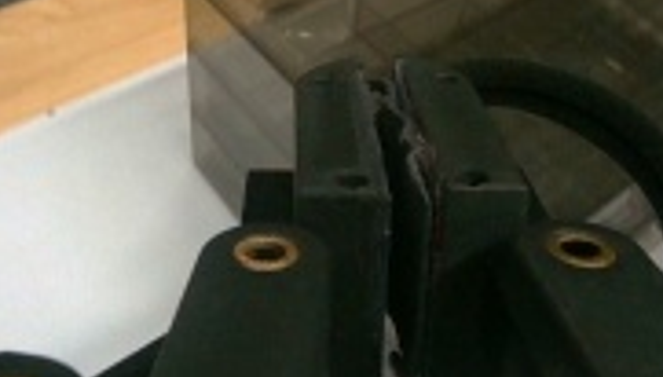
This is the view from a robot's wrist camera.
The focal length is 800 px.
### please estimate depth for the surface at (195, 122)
about 0.304 m

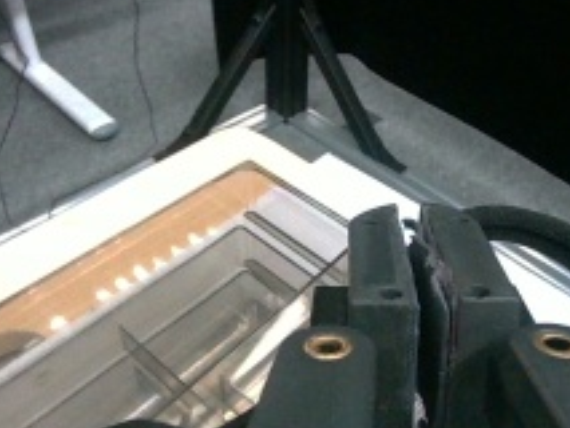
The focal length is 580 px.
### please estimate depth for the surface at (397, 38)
about 1.412 m

